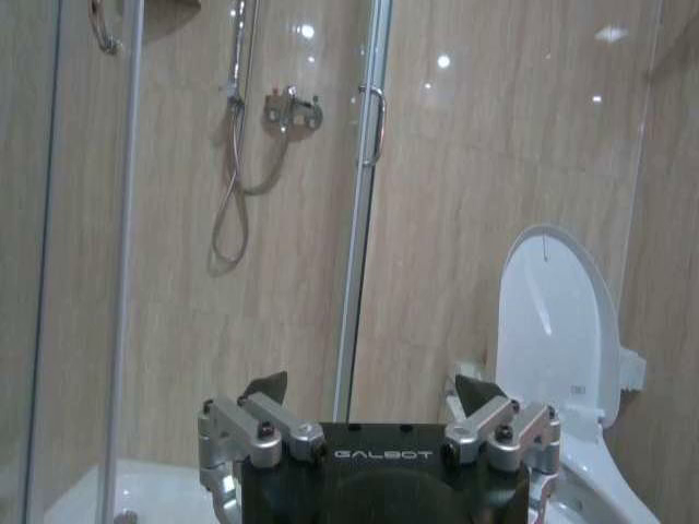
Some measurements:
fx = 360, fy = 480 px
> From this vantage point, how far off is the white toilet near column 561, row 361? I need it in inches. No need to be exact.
45 inches
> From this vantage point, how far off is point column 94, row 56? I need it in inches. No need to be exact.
42 inches
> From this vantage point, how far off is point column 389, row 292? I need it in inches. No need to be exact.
54 inches
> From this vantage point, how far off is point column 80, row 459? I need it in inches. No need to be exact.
46 inches
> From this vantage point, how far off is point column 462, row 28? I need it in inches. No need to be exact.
54 inches
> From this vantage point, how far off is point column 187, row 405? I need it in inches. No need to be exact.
51 inches
